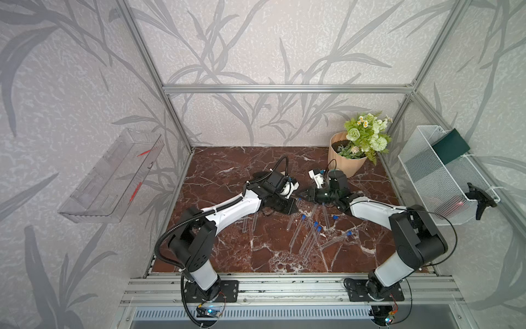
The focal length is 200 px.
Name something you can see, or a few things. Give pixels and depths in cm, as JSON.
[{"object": "white wire mesh basket", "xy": [419, 157], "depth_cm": 104.5}, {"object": "green white artificial flowers", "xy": [363, 142], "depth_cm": 88.2}, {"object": "aluminium front rail", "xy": [309, 290], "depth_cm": 76.6}]
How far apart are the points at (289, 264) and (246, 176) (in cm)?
49.8
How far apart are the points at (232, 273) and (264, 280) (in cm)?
13.6
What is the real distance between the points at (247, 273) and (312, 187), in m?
0.431
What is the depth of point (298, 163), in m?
1.155
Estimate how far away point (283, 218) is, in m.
0.942
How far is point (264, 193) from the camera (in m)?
0.629
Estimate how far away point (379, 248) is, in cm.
85.4
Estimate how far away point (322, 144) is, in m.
1.265
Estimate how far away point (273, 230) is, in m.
0.910
